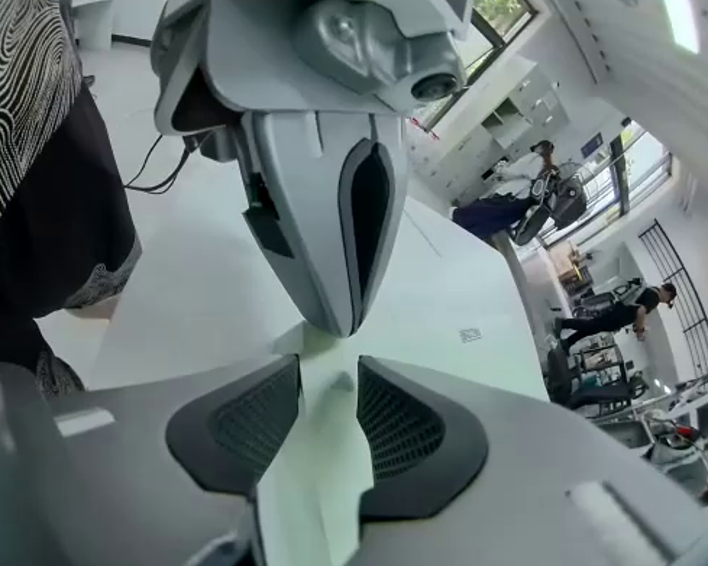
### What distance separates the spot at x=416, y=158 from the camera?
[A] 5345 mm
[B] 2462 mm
B

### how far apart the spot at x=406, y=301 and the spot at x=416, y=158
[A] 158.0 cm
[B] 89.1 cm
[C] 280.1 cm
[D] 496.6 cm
C

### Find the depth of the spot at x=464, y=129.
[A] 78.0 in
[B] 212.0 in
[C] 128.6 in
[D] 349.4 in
A

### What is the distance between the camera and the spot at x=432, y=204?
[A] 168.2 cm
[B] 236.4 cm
B

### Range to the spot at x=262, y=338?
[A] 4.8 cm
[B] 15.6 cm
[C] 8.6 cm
B

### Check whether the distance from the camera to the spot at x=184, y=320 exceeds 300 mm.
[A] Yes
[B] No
B

